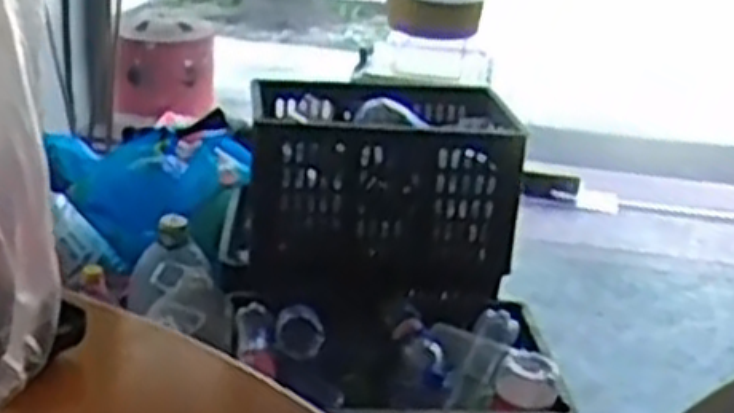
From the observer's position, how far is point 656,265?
2780 mm

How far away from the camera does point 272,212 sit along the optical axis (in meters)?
1.772

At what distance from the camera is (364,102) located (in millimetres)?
1921

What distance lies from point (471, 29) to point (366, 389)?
3.303ft

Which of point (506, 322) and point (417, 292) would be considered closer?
point (506, 322)

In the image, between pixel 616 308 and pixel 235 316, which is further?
pixel 616 308

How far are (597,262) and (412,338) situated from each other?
4.167 ft

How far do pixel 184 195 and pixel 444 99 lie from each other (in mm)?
564

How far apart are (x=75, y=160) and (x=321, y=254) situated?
931 mm

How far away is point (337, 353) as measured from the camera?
5.231 ft

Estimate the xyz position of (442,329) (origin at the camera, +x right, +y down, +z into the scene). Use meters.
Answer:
(0.120, 0.194, 1.744)

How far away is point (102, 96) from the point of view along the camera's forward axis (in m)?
2.895

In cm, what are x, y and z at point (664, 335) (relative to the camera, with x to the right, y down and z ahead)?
(64.5, 28.0, 238.3)

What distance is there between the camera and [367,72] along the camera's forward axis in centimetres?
243.5

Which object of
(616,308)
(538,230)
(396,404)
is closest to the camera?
(396,404)

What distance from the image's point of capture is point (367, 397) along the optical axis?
159.0cm

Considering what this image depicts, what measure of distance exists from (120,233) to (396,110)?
0.599 meters

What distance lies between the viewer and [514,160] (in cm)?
174.8

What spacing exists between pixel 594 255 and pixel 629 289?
21.5 cm

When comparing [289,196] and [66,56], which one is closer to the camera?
[289,196]

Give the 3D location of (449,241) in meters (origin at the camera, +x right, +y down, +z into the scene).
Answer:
(0.134, 0.057, 1.791)

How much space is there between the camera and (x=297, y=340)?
1598 mm

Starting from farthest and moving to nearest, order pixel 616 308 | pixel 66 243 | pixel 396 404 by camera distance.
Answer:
pixel 616 308
pixel 66 243
pixel 396 404
